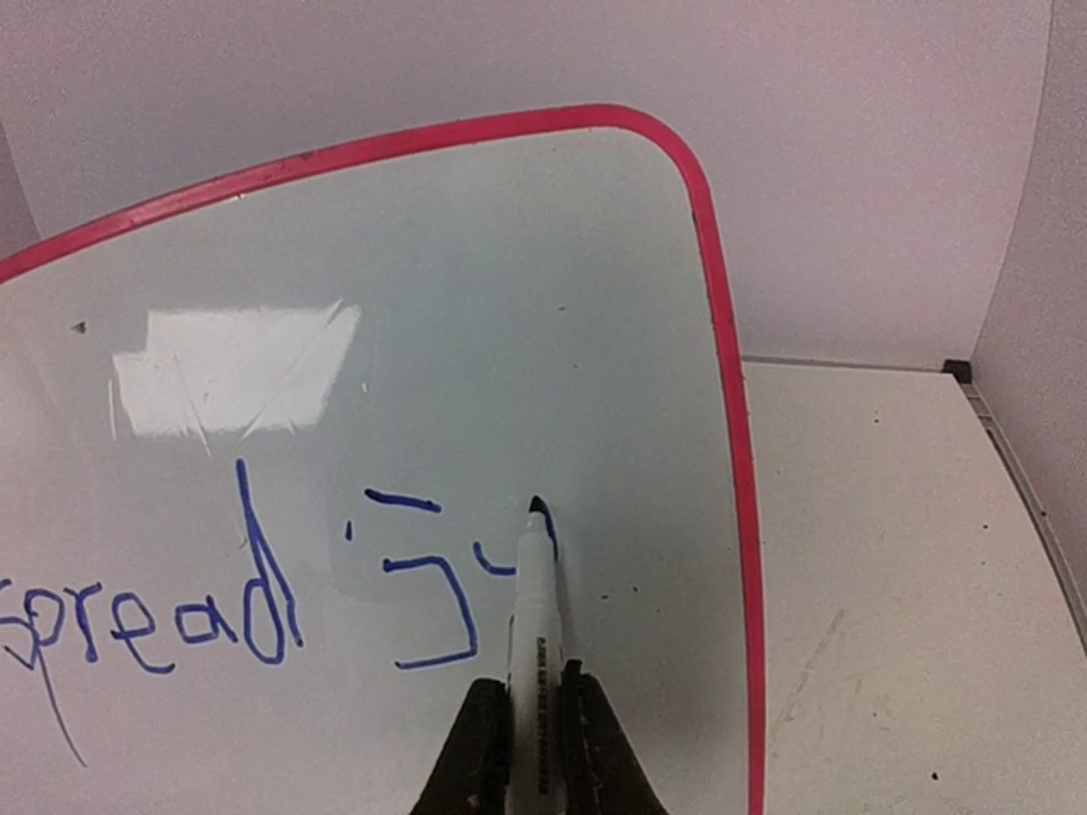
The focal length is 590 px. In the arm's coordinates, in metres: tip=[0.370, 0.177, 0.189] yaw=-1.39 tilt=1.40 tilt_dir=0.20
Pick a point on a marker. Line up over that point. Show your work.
Marker: at (537, 793)
Spot straight below the gripper: (544, 702)
Error right in the picture ≈ -0.001 m
Error up in the picture ≈ -0.020 m
Picture right, in the arm's axes = (cos(yaw), sin(yaw)) = (cos(-1.39), sin(-1.39)) = (0.180, -0.984)
Picture up, in the arm's axes = (-sin(yaw), cos(yaw)) = (0.984, 0.180)
Move = error right × picture right + error up × picture up = -0.001 × (0.180, -0.984) + (-0.020) × (0.984, 0.180) = (-0.020, -0.003) m
Goal = tip + move = (0.370, 0.177) + (-0.020, -0.003) = (0.350, 0.174) m
Length of the move = √((-0.020)² + (-0.003)²) = 0.02022 m
Lined up already (within 0.02 m)? 0.02022 ≥ 0.02, so no
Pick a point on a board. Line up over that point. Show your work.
Board: at (299, 381)
Spot straight below the gripper: (544, 702)
Error right in the picture ≈ -0.052 m
Error up in the picture ≈ 0.060 m
Picture right, in the arm's axes = (cos(yaw), sin(yaw)) = (cos(-1.39), sin(-1.39)) = (0.180, -0.984)
Picture up, in the arm's axes = (-sin(yaw), cos(yaw)) = (0.984, 0.180)
Move = error right × picture right + error up × picture up = -0.052 × (0.180, -0.984) + 0.060 × (0.984, 0.180) = (0.050, 0.062) m
Goal = tip + move = (0.370, 0.177) + (0.050, 0.062) = (0.420, 0.239) m
Length of the move = √(0.050² + 0.062²) = 0.080 m
Lined up already (within 0.02 m)? 0.080 ≥ 0.02, so no
